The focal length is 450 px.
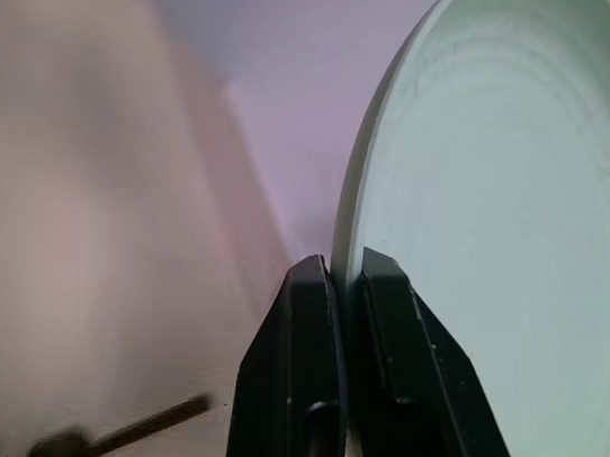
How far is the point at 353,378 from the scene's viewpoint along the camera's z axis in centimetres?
7.2

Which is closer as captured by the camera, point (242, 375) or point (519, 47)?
point (242, 375)

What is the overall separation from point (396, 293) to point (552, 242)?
0.12 m

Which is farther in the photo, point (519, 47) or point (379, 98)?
point (519, 47)

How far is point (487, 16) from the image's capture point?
5.29 inches

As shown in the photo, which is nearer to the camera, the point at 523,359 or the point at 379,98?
the point at 379,98

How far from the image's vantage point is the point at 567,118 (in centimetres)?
16.9

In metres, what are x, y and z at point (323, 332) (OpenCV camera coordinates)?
(0.003, 0.016, 0.068)

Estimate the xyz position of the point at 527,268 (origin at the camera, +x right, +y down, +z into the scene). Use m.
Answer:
(0.077, 0.014, 0.156)

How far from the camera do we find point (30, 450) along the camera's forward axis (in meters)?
0.22

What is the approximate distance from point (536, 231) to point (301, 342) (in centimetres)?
12.6

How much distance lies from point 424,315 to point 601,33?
0.15 metres

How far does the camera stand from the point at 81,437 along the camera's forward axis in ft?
0.81

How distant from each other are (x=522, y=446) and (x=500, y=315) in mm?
45

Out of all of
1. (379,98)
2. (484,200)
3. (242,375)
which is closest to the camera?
(242,375)

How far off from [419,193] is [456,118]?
0.094 ft

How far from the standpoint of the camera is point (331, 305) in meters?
0.07

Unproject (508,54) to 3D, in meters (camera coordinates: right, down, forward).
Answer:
(0.065, -0.056, 0.146)

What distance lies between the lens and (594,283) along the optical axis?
0.592 ft

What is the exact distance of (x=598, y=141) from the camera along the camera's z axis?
18.0cm

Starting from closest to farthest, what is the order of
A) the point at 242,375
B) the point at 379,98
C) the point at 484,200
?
the point at 242,375 < the point at 379,98 < the point at 484,200

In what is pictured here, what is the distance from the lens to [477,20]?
133mm

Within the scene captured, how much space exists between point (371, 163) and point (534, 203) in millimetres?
103
